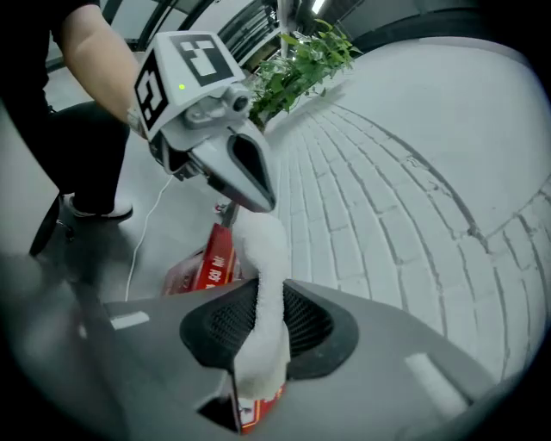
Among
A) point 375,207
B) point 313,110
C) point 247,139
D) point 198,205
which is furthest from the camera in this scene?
point 313,110

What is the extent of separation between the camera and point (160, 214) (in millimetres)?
571

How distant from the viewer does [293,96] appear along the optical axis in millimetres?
844

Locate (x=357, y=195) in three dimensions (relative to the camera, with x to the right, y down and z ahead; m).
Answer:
(0.227, -0.053, 0.318)

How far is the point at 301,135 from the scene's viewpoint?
79.2 cm

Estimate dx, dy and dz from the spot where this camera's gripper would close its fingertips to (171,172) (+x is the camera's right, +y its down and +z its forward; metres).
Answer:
(-0.100, -0.098, 0.005)

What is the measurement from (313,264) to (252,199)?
0.26 meters

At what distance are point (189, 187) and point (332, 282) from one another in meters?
0.93

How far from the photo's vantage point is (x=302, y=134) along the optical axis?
788mm

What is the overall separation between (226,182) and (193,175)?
7.2 cm

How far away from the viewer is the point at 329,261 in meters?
0.29

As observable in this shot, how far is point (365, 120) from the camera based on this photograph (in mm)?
419

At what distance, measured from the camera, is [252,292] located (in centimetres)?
9.3

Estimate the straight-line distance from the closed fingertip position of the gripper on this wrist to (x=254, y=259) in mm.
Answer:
18

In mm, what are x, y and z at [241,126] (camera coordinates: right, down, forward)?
(-37, -100, 126)

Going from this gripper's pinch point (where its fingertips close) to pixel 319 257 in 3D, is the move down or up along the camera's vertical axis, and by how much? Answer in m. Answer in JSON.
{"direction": "down", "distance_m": 0.054}

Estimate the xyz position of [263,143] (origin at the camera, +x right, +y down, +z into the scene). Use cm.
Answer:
(-1.3, -8.9, 14.8)

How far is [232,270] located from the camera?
193mm

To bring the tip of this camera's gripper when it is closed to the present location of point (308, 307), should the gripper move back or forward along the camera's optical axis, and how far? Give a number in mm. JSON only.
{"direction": "back", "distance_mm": 36}

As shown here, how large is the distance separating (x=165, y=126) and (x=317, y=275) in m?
0.36

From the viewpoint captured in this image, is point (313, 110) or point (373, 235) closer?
point (373, 235)

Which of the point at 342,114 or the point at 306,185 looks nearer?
the point at 306,185

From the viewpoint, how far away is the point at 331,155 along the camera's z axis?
47.7cm

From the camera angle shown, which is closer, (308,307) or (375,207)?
(308,307)

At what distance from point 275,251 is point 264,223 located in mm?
30

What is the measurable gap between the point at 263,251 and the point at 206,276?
11.6 cm

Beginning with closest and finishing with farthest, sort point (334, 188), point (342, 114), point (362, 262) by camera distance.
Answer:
point (362, 262), point (334, 188), point (342, 114)
